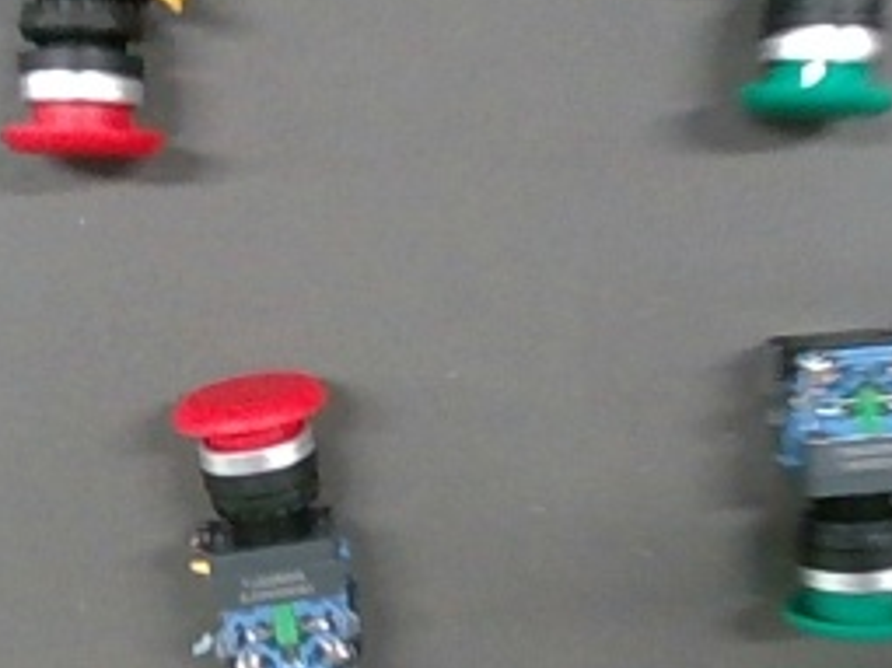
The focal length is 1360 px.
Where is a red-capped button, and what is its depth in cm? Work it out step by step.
Pixel: (253, 410)
Edges: (177, 423), (322, 402)
Span in the image = √((322 − 177)² + (423 − 402)²) = 147 px
True span ≈ 3.6 cm
Distance = focal length × true span ÷ span in the image = 1360 × 3.6 ÷ 147 = 33.3 cm
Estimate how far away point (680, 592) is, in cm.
38.1
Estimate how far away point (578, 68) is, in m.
0.350
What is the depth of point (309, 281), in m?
0.358
